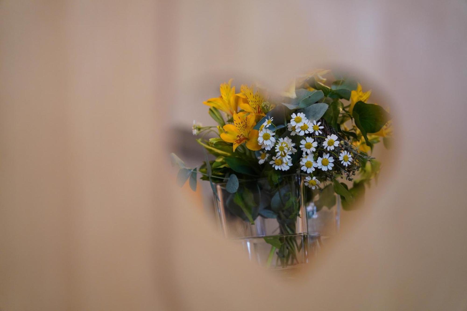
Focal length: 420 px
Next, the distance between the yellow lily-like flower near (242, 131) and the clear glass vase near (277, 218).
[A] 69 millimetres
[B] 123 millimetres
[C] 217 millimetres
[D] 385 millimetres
B
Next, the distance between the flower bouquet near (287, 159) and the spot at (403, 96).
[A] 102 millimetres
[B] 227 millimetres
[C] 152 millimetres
C
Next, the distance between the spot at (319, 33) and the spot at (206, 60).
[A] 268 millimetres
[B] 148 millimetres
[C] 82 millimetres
B
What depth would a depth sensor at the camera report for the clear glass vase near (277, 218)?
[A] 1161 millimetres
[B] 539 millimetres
B
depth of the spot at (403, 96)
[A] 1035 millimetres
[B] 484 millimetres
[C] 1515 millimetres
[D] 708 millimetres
B
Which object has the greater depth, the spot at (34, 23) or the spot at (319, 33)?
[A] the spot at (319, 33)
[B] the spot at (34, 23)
A
